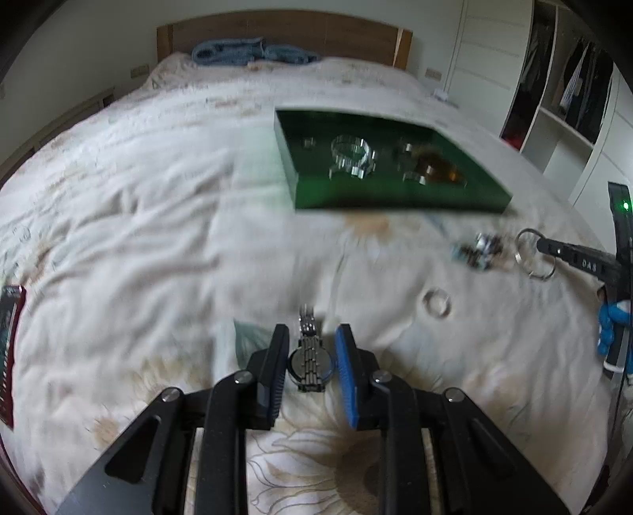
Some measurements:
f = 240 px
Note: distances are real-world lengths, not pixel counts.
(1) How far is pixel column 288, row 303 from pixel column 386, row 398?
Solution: Approximately 0.092 m.
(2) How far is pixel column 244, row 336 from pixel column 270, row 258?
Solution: Approximately 0.057 m.
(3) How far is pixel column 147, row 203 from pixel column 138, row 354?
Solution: Approximately 0.155 m.
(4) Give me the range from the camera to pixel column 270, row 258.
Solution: That's 0.166 m.
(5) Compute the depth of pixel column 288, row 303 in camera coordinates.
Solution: Pixel column 288, row 303 sits about 0.148 m away.
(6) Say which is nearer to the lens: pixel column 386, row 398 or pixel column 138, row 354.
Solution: Pretty sure it's pixel column 386, row 398.
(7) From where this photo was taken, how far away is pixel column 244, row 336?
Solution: It's roughly 0.133 m from the lens.
